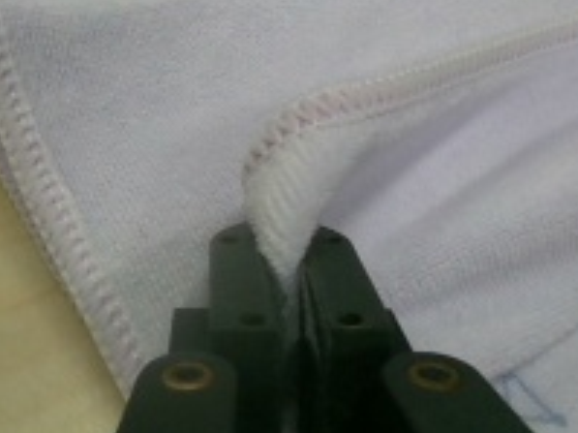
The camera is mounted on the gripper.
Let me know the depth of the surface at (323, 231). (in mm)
112 millimeters

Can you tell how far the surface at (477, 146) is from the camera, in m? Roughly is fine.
0.15 meters

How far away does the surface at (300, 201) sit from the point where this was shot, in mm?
110 millimeters

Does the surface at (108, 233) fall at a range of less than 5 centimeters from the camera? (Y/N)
N

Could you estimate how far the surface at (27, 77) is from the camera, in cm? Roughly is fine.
11 centimeters

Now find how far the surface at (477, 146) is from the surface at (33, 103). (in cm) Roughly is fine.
10 centimeters

